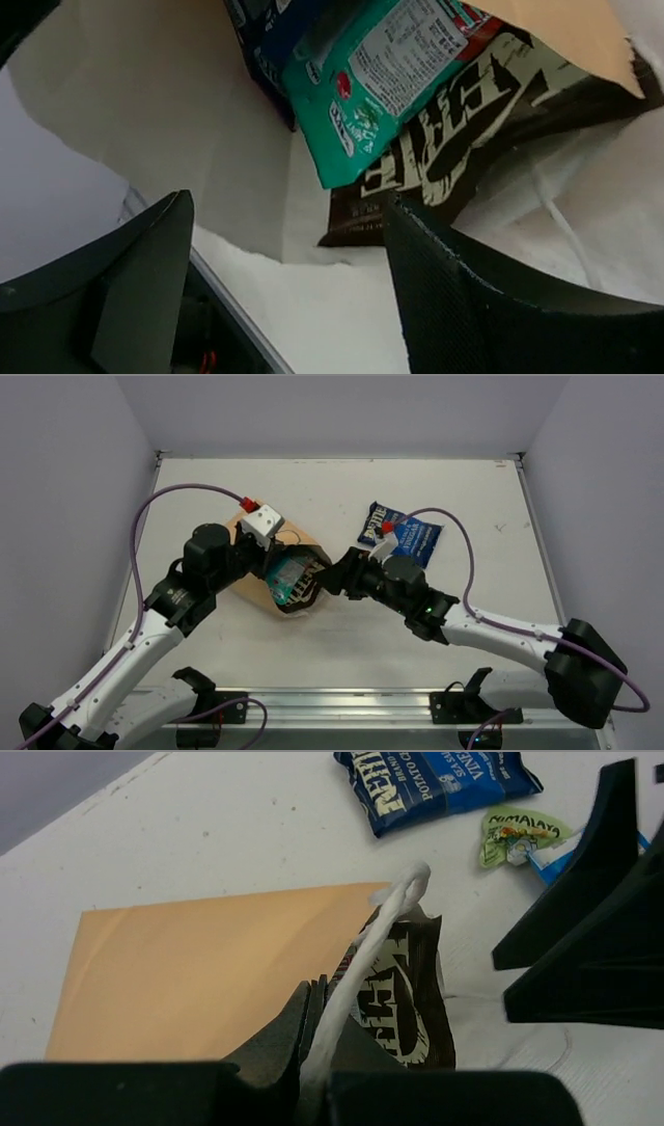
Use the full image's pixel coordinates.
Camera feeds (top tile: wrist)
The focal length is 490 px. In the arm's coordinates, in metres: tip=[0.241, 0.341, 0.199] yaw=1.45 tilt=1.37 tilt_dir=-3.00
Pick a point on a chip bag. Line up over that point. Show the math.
Chip bag: at (479, 148)
Spot straight below the gripper: (559, 247)
Offset right in the image ≈ 0.004 m
Offset up in the image ≈ 0.038 m
Image right, in the arm's axes = (cos(yaw), sin(yaw)) = (cos(1.45), sin(1.45)) = (0.121, 0.993)
Image up, in the arm's axes = (-sin(yaw), cos(yaw)) = (-0.993, 0.121)
Move = offset right × image right + offset up × image up = 0.004 × (0.121, 0.993) + 0.038 × (-0.993, 0.121) = (-0.037, 0.009) m
Goal = tip + move = (0.241, 0.341) + (-0.037, 0.009) = (0.204, 0.350) m
Length of the move = √((-0.037)² + 0.009²) = 0.038 m
Lined up already (within 0.02 m)? 0.038 ≥ 0.02, so no
